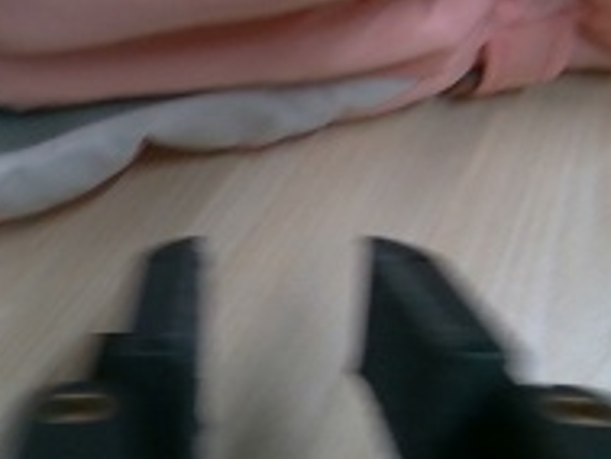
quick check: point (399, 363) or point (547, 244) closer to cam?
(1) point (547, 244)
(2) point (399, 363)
(2) point (399, 363)
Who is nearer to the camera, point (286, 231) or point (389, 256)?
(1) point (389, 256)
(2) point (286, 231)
(1) point (389, 256)
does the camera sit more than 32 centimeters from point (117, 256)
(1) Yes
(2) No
(2) No
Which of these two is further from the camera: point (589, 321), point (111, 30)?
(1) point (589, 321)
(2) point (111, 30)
(1) point (589, 321)
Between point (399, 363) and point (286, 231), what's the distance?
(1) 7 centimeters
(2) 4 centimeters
(1) 7 centimeters
